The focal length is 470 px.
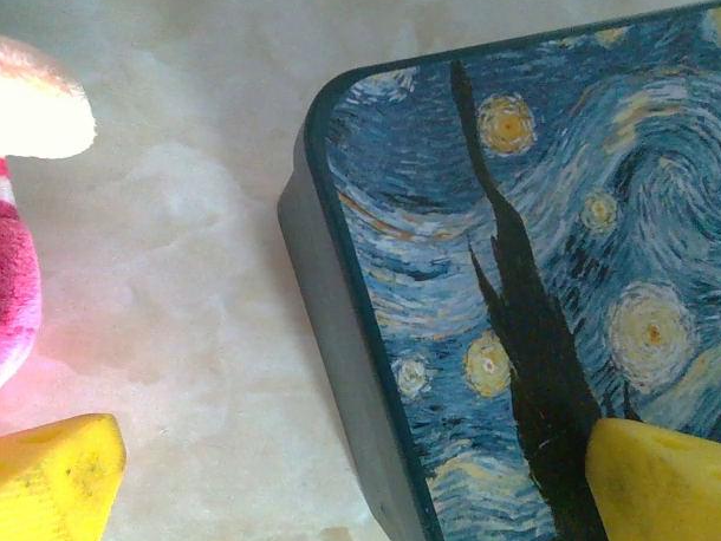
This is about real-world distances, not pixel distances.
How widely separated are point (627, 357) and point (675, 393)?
15 mm

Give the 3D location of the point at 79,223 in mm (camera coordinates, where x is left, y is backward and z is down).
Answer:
(84, -137, -14)

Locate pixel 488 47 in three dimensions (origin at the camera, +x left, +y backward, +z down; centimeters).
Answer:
(-2.5, -9.2, -4.4)

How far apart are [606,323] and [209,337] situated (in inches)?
4.36

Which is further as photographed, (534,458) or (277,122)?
(277,122)

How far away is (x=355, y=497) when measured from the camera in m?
0.156

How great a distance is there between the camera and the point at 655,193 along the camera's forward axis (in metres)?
0.102

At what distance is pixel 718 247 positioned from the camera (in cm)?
10.6

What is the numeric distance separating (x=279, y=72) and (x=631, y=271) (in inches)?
4.81

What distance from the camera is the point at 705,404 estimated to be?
0.102 m

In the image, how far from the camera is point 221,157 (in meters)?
0.150

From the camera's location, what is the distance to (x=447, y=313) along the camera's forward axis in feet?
0.287

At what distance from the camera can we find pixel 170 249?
14.4cm

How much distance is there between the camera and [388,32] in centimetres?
16.8

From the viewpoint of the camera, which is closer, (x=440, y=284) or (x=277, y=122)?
(x=440, y=284)

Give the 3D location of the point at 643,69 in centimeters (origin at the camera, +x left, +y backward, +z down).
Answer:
(-6.2, -10.2, -4.4)

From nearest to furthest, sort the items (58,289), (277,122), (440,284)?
(440,284)
(58,289)
(277,122)

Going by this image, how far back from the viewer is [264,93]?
0.154m

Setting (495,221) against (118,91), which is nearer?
(495,221)

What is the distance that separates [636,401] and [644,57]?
7.4cm

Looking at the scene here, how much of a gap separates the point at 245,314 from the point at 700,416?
0.122m

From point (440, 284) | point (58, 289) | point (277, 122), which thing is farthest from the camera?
point (277, 122)
